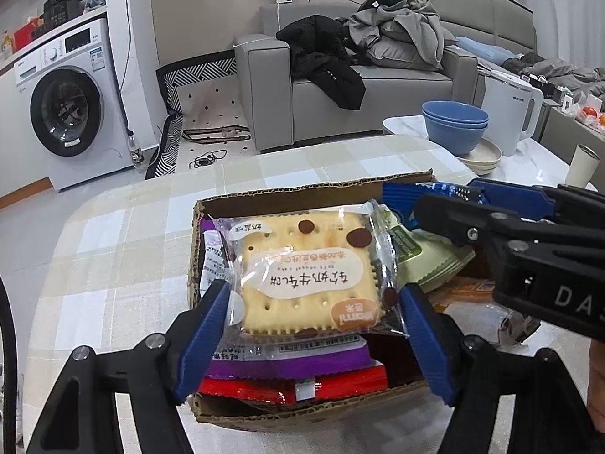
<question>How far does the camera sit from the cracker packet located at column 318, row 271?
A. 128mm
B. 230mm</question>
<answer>A. 128mm</answer>
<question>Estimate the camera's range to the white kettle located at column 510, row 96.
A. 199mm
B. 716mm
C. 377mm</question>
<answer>B. 716mm</answer>
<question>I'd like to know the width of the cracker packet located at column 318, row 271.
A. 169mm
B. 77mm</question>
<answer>B. 77mm</answer>
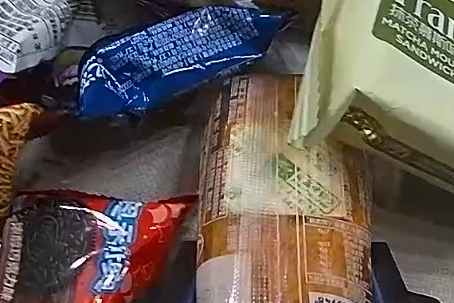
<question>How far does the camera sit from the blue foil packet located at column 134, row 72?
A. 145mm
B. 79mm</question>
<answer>A. 145mm</answer>
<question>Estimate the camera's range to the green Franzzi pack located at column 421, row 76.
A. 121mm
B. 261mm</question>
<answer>A. 121mm</answer>
